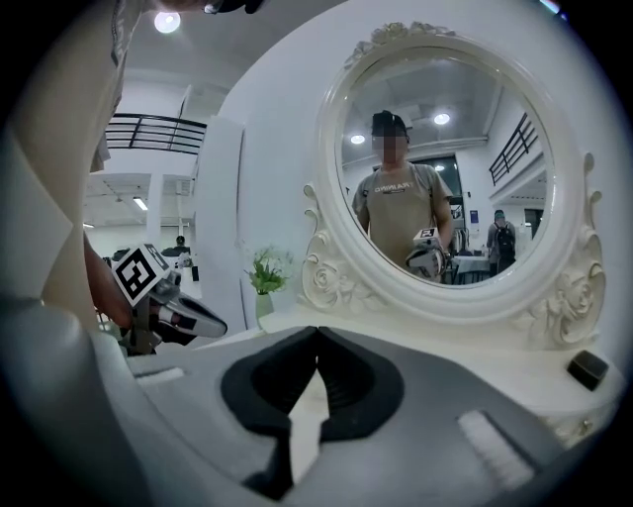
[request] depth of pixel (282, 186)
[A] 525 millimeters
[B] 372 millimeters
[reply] [A] 525 millimeters
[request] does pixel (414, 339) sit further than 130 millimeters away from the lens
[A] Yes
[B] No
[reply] [A] Yes
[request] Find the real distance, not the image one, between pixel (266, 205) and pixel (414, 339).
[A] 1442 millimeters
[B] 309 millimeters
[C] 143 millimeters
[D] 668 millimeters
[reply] [D] 668 millimeters
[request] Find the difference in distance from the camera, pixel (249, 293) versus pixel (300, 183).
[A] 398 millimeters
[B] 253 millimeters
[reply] [A] 398 millimeters
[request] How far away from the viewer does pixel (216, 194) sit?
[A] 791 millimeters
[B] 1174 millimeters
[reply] [A] 791 millimeters
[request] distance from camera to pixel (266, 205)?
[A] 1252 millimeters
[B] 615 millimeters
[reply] [B] 615 millimeters
